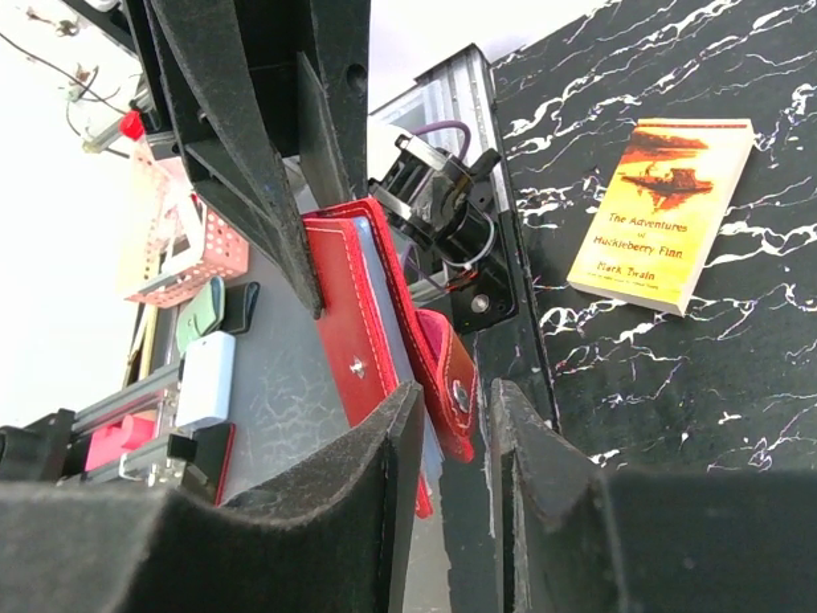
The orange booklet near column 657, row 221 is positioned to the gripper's right.
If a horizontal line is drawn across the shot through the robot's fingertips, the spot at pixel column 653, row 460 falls below it.
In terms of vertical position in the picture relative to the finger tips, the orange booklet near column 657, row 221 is further up.
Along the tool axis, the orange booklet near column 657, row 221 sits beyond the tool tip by 29.9 cm.
